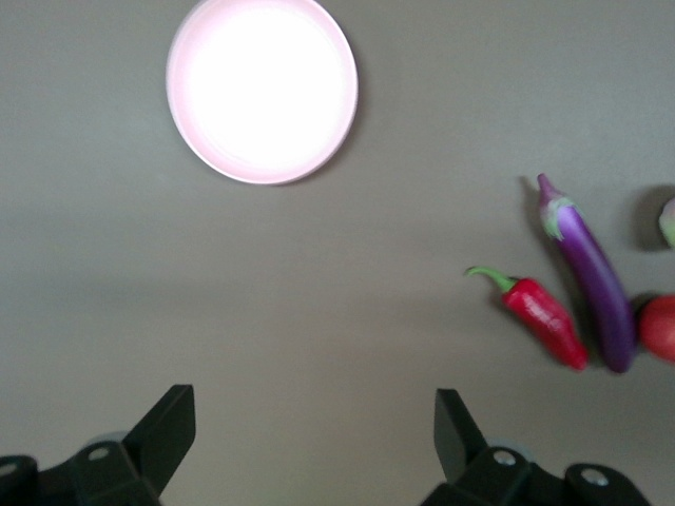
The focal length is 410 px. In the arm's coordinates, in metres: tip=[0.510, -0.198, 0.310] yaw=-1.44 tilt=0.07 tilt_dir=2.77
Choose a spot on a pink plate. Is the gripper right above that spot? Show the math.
Pink plate: at (264, 83)
Spot straight below the gripper: (341, 269)
Error right in the image ≈ -0.078 m
Error up in the image ≈ 0.207 m
Image right, in the arm's axes = (cos(yaw), sin(yaw)) = (cos(-1.44), sin(-1.44)) = (0.130, -0.991)
Image up, in the arm's axes = (-sin(yaw), cos(yaw)) = (0.991, 0.130)
Move = error right × image right + error up × image up = -0.078 × (0.130, -0.991) + 0.207 × (0.991, 0.130) = (0.195, 0.104) m
Goal = tip + move = (0.510, -0.198) + (0.195, 0.104) = (0.705, -0.094) m
Distance to move = √(0.195² + 0.104²) = 0.221 m
Lined up (within 0.02 m)? 0.221 ≥ 0.02, so no
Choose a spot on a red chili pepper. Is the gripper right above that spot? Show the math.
Red chili pepper: at (533, 305)
Spot straight below the gripper: (341, 269)
Error right in the image ≈ 0.210 m
Error up in the image ≈ -0.037 m
Image right, in the arm's axes = (cos(yaw), sin(yaw)) = (cos(-1.44), sin(-1.44)) = (0.130, -0.991)
Image up, in the arm's axes = (-sin(yaw), cos(yaw)) = (0.991, 0.130)
Move = error right × image right + error up × image up = 0.210 × (0.130, -0.991) + (-0.037) × (0.991, 0.130) = (-0.009, -0.213) m
Goal = tip + move = (0.510, -0.198) + (-0.009, -0.213) = (0.501, -0.411) m
Distance to move = √((-0.009)² + (-0.213)²) = 0.213 m
Lined up (within 0.02 m)? 0.213 ≥ 0.02, so no
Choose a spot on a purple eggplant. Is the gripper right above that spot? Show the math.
Purple eggplant: at (598, 281)
Spot straight below the gripper: (341, 269)
Error right in the image ≈ 0.277 m
Error up in the image ≈ -0.011 m
Image right, in the arm's axes = (cos(yaw), sin(yaw)) = (cos(-1.44), sin(-1.44)) = (0.130, -0.991)
Image up, in the arm's axes = (-sin(yaw), cos(yaw)) = (0.991, 0.130)
Move = error right × image right + error up × image up = 0.277 × (0.130, -0.991) + (-0.011) × (0.991, 0.130) = (0.025, -0.276) m
Goal = tip + move = (0.510, -0.198) + (0.025, -0.276) = (0.535, -0.474) m
Distance to move = √(0.025² + (-0.276)²) = 0.277 m
Lined up (within 0.02 m)? 0.277 ≥ 0.02, so no
